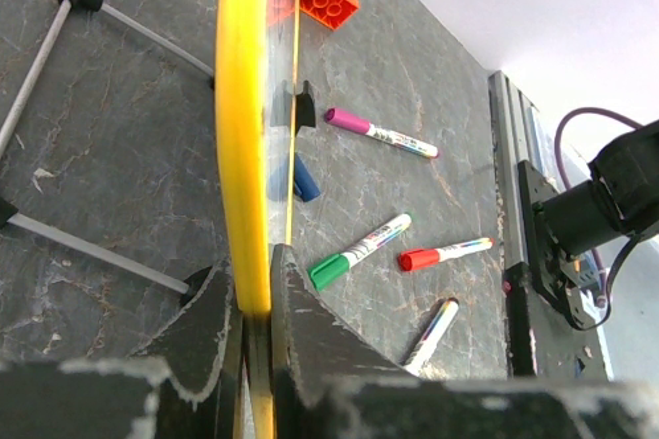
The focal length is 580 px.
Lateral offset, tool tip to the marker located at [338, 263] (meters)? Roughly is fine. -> right by 0.04
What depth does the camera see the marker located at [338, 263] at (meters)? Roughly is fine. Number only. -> 0.33
